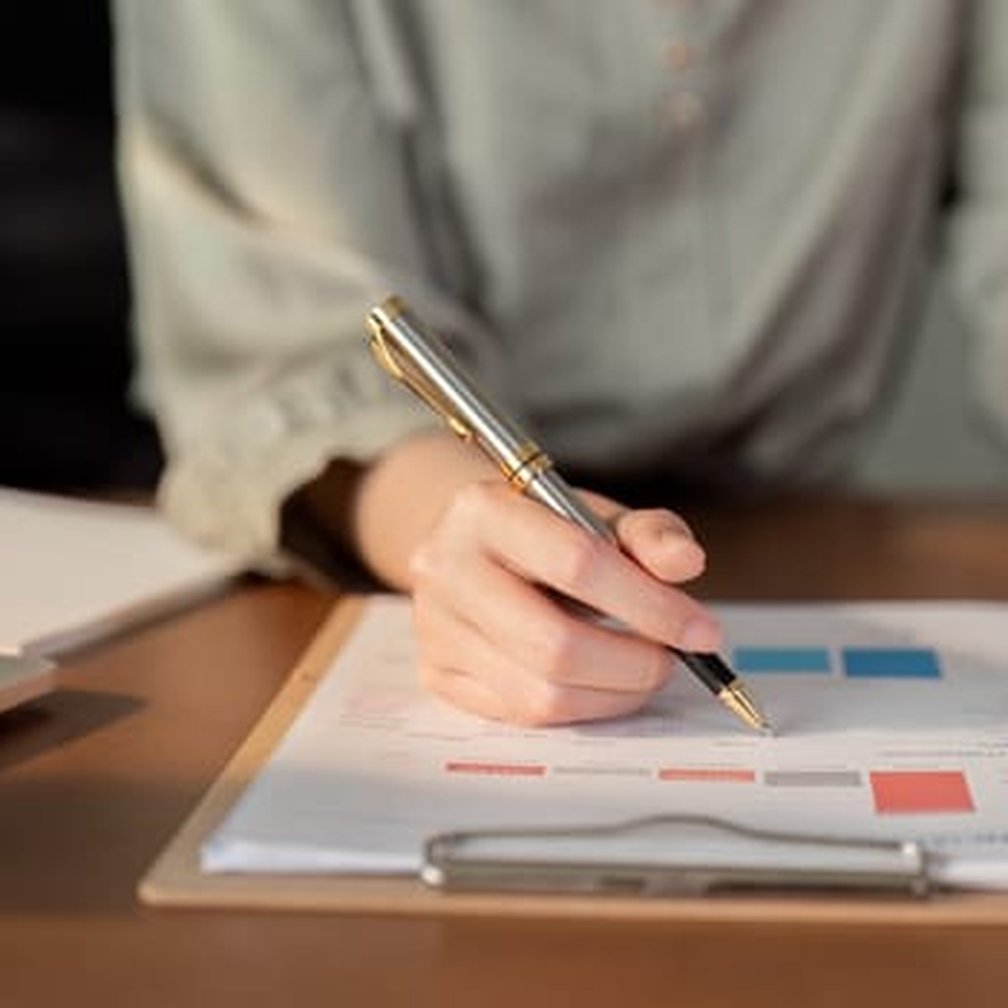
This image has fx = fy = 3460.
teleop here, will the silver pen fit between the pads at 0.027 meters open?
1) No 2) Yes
2
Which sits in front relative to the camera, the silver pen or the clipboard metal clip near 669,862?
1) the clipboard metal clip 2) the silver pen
1
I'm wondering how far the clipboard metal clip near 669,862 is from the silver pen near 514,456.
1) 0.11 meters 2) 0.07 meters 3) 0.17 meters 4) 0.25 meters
3
